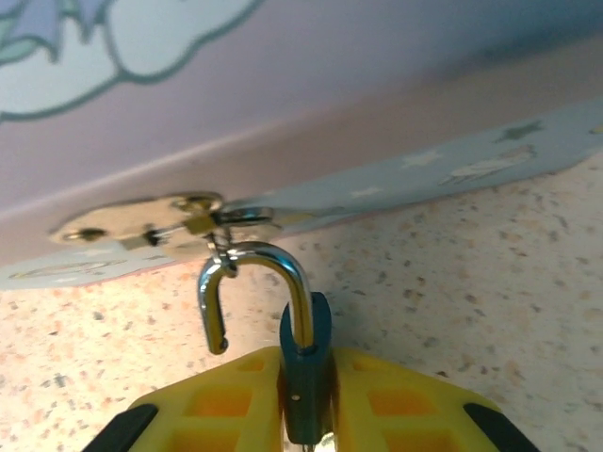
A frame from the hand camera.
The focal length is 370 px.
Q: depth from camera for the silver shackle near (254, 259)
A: Estimated at 7.1 centimetres.
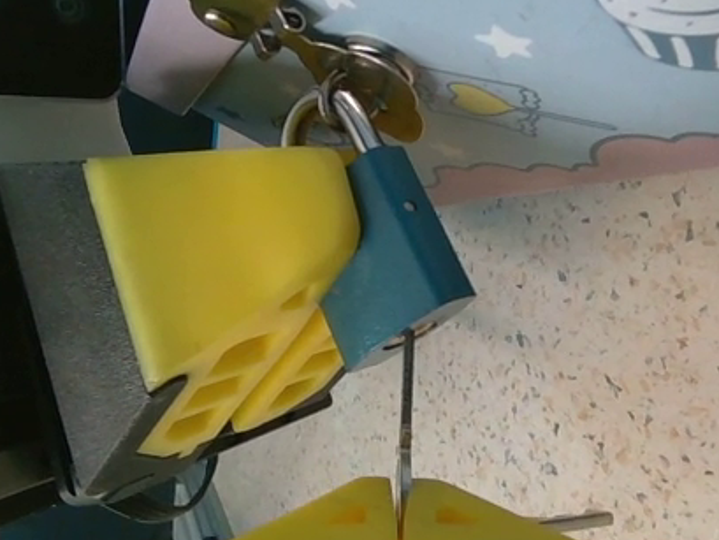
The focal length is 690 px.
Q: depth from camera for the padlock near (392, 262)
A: Estimated at 9.3 centimetres.
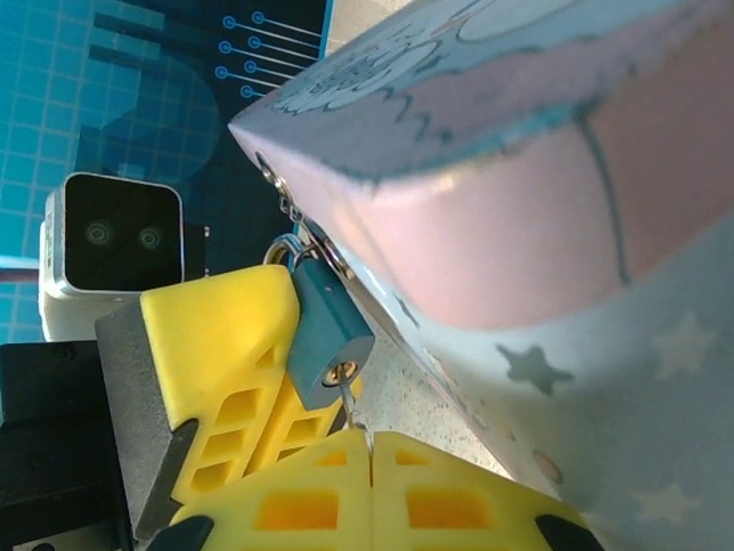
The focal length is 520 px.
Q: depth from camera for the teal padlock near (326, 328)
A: Estimated at 10.9 centimetres.
